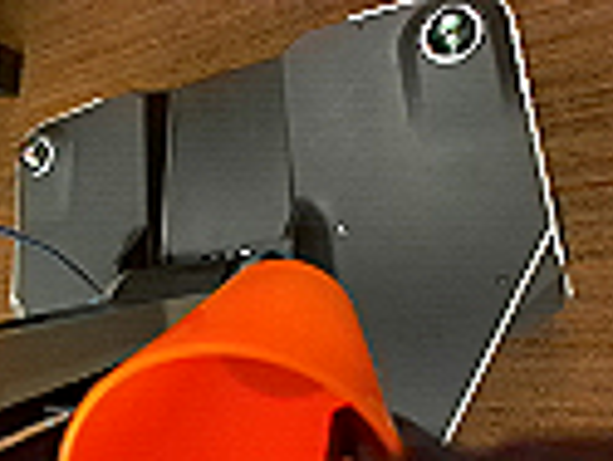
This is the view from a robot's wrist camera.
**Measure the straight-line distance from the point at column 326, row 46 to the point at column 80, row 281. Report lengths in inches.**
16.3 in

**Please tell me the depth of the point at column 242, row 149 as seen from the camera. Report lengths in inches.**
21.2 in

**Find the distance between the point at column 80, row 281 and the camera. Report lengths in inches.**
22.0 in

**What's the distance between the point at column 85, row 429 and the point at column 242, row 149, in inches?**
18.1 in

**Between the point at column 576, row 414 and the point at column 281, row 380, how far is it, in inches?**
17.5 in

